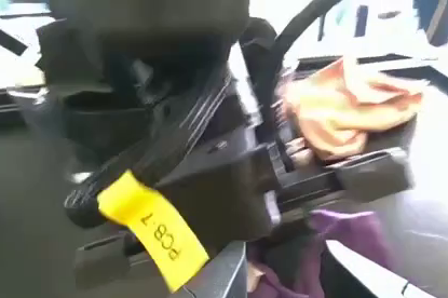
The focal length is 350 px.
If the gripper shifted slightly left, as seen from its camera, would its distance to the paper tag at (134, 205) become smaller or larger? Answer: smaller
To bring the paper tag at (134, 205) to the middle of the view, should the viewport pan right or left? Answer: left
